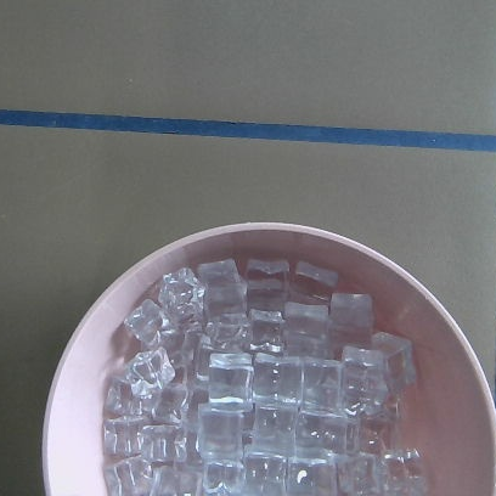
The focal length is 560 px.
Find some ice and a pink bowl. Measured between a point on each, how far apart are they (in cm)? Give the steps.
Ice: at (276, 373), depth: about 29.2 cm
Pink bowl: at (451, 426), depth: about 27.4 cm
Gap in the image plane: about 8.5 cm
Depth gap = 29.2 - 27.4 = 1.8 cm
Straight-line distance = sqrt(gap in the image plane^2 + depth gap^2) = sqrt(8.5^2 + 1.8^2) = 8.7 cm
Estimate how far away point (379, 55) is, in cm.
35.9
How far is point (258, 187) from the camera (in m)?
0.358
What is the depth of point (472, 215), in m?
0.346
